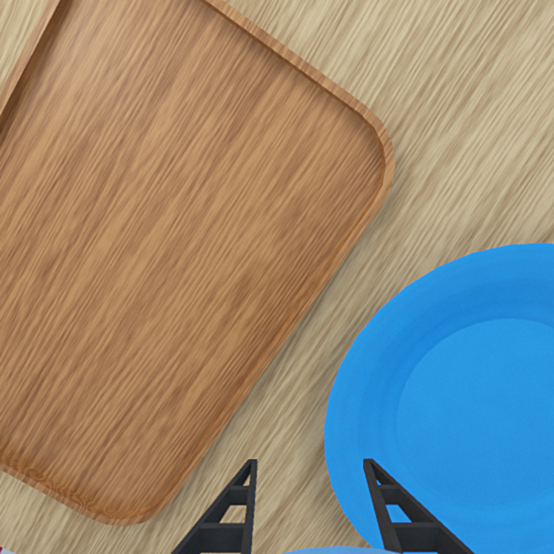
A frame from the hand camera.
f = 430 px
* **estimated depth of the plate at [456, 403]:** 25.7cm.
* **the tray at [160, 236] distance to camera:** 23.8cm.
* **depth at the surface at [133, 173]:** 23.1cm.
